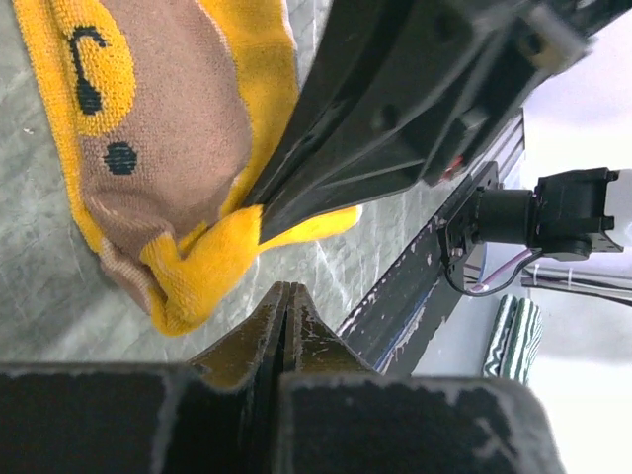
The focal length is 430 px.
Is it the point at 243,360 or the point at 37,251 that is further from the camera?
the point at 37,251

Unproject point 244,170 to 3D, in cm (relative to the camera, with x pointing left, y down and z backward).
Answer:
(3.3, -3.1, -19.6)

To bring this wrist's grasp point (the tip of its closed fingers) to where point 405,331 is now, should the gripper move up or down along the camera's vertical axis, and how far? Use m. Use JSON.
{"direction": "down", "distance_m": 0.067}

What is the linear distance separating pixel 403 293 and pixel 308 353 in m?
0.312

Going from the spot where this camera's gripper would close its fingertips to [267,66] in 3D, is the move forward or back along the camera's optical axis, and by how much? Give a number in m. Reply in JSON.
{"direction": "forward", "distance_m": 0.054}

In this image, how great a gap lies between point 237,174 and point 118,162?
0.187ft

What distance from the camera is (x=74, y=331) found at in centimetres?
15.7

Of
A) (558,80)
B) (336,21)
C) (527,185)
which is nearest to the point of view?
(336,21)

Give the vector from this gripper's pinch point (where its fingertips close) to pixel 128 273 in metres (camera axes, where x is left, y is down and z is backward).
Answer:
(0.059, -0.005, -0.005)

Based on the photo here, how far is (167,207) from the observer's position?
16.1 cm

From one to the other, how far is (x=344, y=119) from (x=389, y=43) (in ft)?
0.099

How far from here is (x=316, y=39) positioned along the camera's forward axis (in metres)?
0.262

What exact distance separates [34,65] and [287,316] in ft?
0.391

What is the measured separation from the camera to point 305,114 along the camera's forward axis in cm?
15.6

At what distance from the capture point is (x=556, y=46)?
0.112m

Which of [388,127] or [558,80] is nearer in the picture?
[388,127]

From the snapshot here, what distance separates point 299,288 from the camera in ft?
0.437

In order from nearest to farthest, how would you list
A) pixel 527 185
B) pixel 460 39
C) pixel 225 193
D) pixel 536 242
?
1. pixel 460 39
2. pixel 225 193
3. pixel 536 242
4. pixel 527 185

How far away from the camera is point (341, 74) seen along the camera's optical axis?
0.472 ft

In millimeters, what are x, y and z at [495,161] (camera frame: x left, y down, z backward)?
(-234, -99, -561)

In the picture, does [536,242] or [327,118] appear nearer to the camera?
[327,118]

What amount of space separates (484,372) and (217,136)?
56.2 cm

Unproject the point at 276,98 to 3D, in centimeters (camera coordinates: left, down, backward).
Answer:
(1.9, -6.8, -20.9)

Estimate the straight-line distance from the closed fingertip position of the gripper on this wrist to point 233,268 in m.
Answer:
0.028

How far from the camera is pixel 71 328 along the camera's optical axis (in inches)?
6.16

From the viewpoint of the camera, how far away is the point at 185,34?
0.165 m
